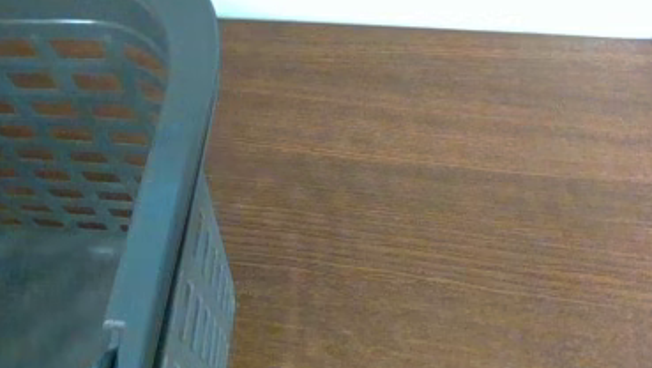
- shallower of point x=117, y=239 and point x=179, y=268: point x=179, y=268
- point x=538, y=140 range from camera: 19.8 inches
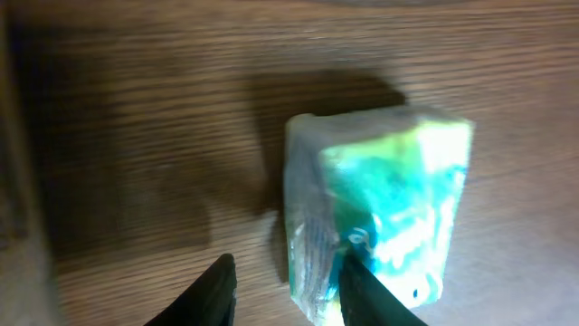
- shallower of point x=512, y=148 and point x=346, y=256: point x=346, y=256
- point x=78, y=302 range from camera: 3.9 inches
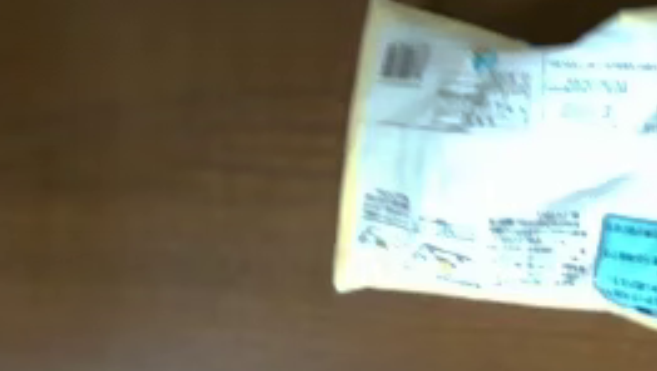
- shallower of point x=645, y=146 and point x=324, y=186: point x=645, y=146
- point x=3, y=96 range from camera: 21.1 inches
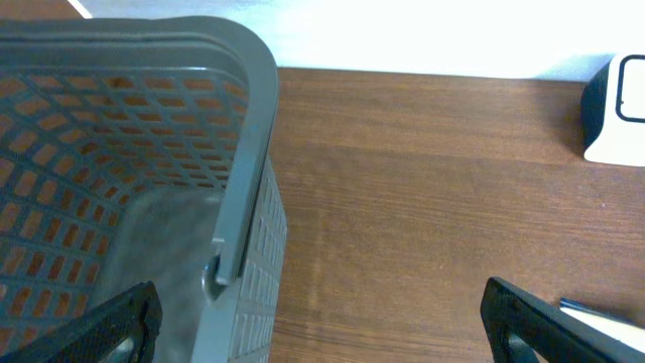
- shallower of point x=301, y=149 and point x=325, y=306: point x=325, y=306
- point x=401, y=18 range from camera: 18.3 inches
